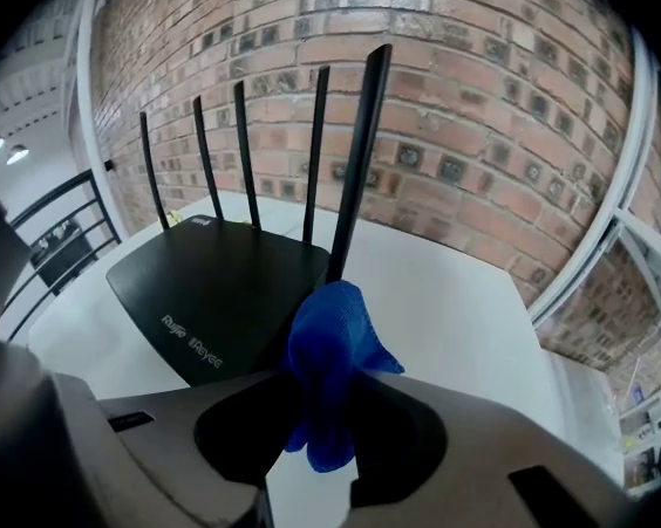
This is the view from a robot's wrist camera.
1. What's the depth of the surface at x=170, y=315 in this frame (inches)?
The surface at x=170, y=315 sits about 4.5 inches away.
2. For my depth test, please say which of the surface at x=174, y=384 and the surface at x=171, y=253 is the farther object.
The surface at x=171, y=253 is the more distant one.
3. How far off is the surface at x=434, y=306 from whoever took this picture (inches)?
Looks like 8.6 inches.
